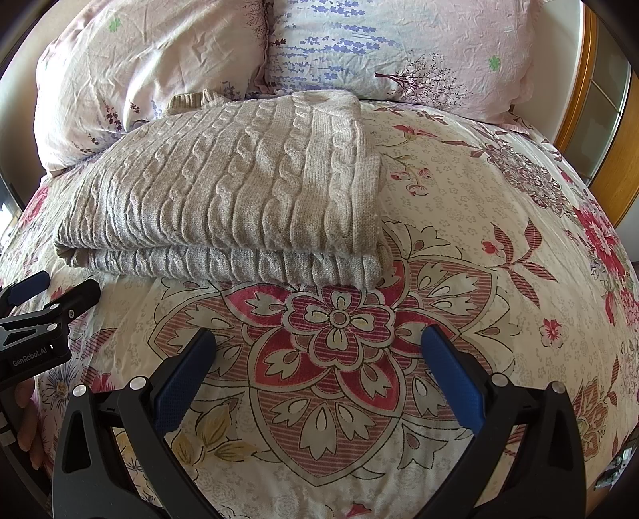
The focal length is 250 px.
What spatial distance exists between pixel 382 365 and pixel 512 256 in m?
0.12

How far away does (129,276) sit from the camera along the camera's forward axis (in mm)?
131

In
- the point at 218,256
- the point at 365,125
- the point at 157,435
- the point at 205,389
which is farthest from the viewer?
the point at 365,125

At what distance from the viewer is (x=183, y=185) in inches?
4.28

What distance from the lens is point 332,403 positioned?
0.312 ft

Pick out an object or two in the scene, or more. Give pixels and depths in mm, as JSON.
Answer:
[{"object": "bedspread", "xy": [499, 239], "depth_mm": 146}]

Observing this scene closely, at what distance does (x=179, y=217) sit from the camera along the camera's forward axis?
99mm

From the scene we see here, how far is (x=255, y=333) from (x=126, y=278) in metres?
0.10

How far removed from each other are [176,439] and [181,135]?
182mm

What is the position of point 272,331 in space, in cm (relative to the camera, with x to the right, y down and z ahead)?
(-2.3, 3.5, 11.6)

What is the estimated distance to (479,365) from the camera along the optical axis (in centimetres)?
7.0

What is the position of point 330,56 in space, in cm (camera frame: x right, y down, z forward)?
(1.4, -25.4, 23.1)

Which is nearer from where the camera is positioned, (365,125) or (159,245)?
(159,245)

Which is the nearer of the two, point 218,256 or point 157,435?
point 157,435

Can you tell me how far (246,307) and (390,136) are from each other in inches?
8.55

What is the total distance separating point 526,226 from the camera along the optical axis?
0.503 ft

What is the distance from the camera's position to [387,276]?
0.13 m

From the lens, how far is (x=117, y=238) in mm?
107
